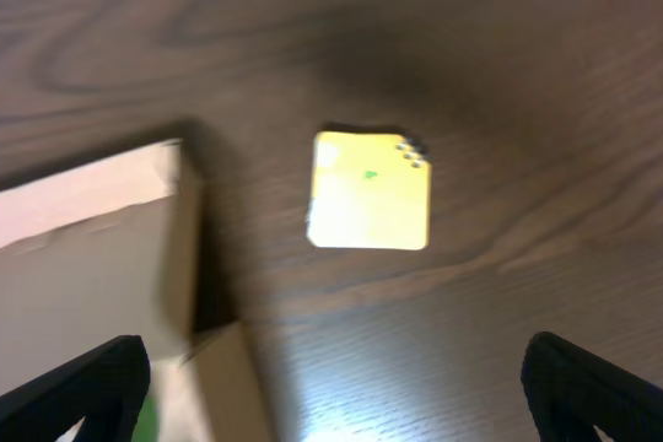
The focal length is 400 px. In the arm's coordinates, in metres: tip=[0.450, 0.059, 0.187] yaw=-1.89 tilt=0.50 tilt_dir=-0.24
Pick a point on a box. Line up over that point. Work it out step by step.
Box: at (79, 268)
Where the gripper would land: (345, 286)
Error right in the image ≈ -0.174 m
Error up in the image ≈ 0.014 m
Image right, in the arm's axes = (cos(yaw), sin(yaw)) = (cos(-1.89), sin(-1.89)) = (-0.314, -0.949)
Image up, in the arm's axes = (-sin(yaw), cos(yaw)) = (0.949, -0.314)
Move = error right · image right + error up · image up = -0.174 · (-0.314, -0.949) + 0.014 · (0.949, -0.314) = (0.068, 0.161) m
Goal = tip + move = (0.450, 0.059) + (0.068, 0.161) = (0.518, 0.220) m
Distance to move = √(0.068² + 0.161²) = 0.175 m
Lined up before the move (within 0.02 m)? 0.175 ≥ 0.02, so no
